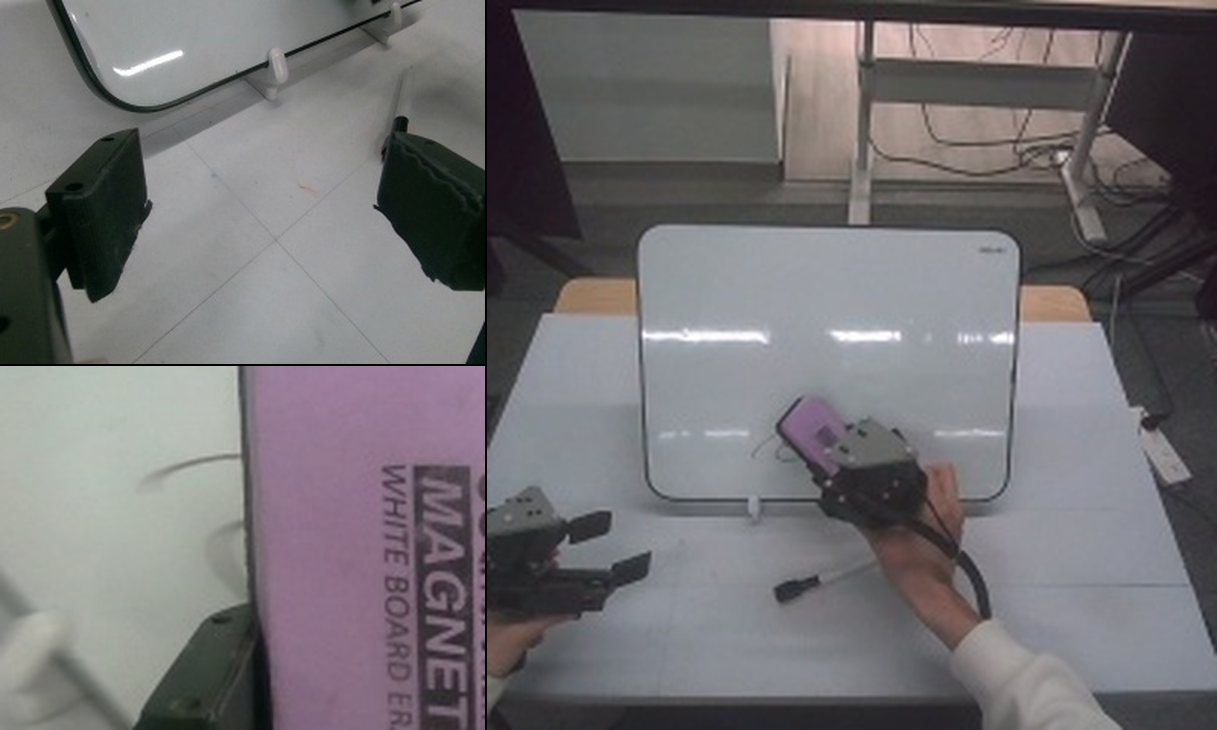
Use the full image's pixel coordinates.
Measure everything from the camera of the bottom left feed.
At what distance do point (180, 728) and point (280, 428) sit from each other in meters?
0.040

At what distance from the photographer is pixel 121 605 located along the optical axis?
0.165 meters

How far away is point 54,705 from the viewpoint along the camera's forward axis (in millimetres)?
185

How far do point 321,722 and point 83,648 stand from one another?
0.097m

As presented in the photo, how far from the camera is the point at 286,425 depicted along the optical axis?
0.086m

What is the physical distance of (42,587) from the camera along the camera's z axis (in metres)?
0.177

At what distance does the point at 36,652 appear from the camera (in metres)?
0.168

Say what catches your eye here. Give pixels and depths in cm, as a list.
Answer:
- pink rectangular magnetic whiteboard eraser (418,602): 8.2 cm

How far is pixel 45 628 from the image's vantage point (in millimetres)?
169

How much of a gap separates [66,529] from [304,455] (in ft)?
0.362

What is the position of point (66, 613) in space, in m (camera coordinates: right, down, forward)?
(-0.043, 0.017, 0.171)

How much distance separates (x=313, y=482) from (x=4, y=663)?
4.60 inches

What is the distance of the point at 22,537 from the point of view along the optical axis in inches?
7.31

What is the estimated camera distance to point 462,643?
0.269 feet

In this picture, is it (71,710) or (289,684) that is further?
(71,710)

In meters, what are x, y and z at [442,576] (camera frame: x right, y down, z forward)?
(0.027, 0.004, 0.083)
